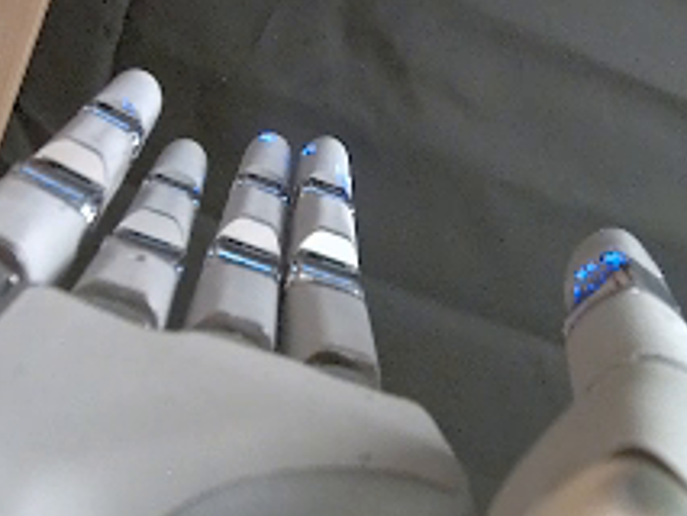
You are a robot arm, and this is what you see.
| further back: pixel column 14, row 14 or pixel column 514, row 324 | pixel column 514, row 324 |
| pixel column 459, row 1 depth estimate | 51.0 centimeters |
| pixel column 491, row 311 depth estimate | 57.1 centimeters |
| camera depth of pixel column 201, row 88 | 50.3 centimeters |
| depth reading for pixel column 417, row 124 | 52.8 centimeters |
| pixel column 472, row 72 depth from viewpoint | 52.4 centimeters |
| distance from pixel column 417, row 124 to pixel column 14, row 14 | 27.8 centimeters |
